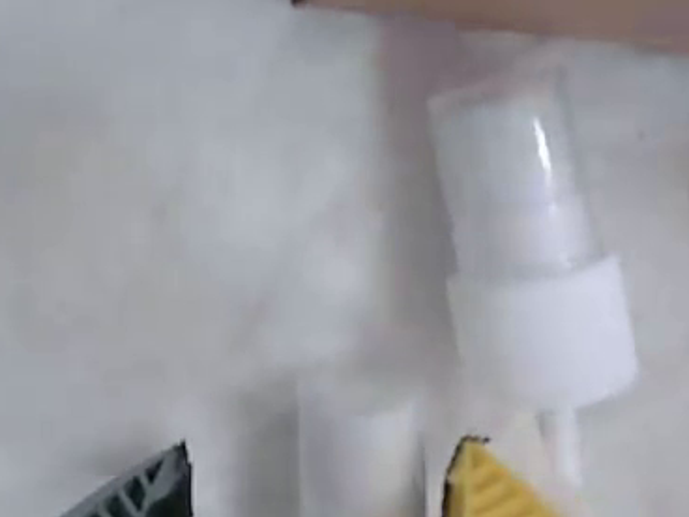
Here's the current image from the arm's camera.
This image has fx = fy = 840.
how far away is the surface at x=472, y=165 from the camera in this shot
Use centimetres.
About 13.3 cm from the camera.
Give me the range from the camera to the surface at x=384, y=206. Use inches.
Somewhere near 5.5 in.
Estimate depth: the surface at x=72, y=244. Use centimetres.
Somewhere near 13.0 cm.
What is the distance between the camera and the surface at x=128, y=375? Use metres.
0.135 m.
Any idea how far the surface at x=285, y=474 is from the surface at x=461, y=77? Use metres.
I get 0.072 m.
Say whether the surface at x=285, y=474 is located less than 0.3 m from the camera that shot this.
Yes.
